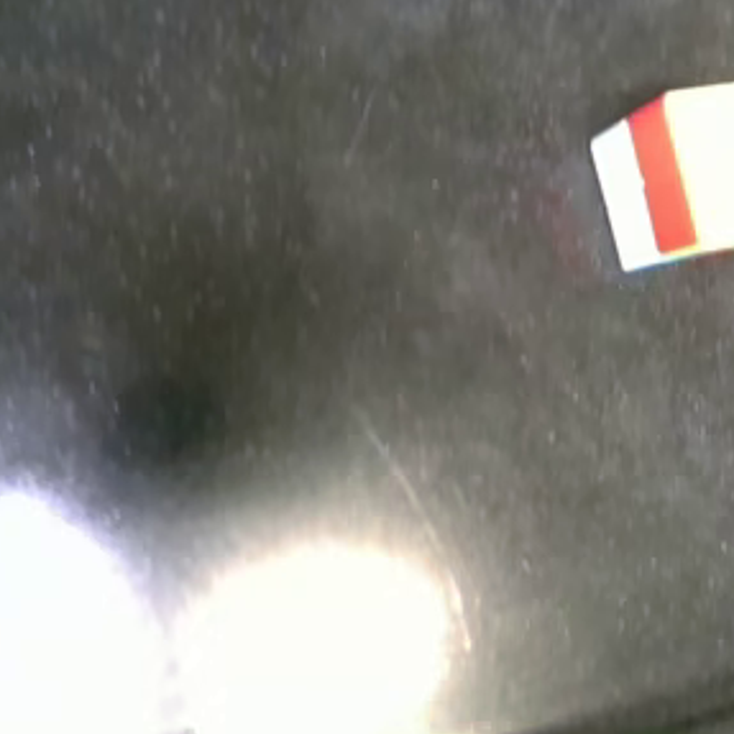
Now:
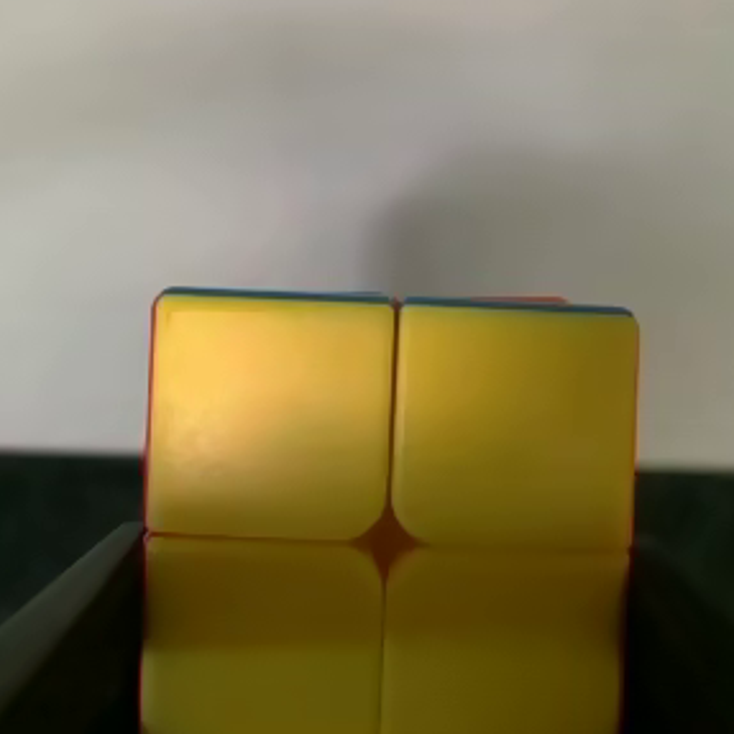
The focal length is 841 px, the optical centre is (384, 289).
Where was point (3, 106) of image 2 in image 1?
out of view
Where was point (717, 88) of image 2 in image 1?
out of view
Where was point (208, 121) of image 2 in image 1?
out of view
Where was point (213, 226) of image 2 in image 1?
out of view
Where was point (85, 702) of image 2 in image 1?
on the gripper
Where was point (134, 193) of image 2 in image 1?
out of view
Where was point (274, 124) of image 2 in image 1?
out of view
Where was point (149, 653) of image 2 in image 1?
on the gripper
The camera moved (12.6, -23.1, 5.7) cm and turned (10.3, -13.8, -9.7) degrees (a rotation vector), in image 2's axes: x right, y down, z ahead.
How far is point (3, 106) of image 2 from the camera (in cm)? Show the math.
Same point in image 1: out of view, so can't triangulate
Depth ≈ 22.0 cm
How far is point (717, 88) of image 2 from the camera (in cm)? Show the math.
Same point in image 1: out of view, so can't triangulate
Depth ≈ 23.5 cm
